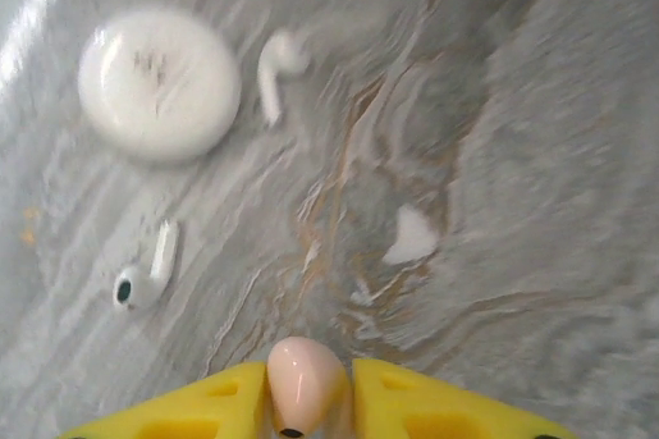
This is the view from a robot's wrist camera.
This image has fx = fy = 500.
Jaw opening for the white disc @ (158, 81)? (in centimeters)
It's about 4.9 centimeters across.

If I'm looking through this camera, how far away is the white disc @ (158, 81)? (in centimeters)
Roughly 14.9 centimeters from the viewpoint.

